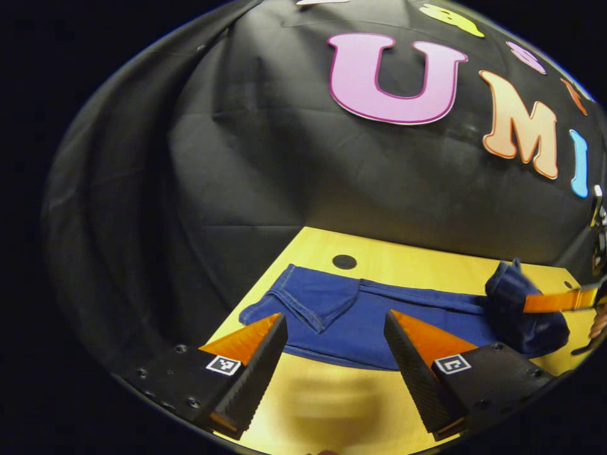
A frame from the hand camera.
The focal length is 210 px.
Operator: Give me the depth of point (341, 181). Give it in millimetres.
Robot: 465 mm
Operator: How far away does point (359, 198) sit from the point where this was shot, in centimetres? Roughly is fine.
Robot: 47 cm
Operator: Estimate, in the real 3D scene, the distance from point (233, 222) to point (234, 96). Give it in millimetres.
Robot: 413 mm
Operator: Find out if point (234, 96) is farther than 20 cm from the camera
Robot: yes
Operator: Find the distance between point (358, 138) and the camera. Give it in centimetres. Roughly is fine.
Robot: 39 cm
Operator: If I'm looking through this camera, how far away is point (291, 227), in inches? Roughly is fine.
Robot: 22 in
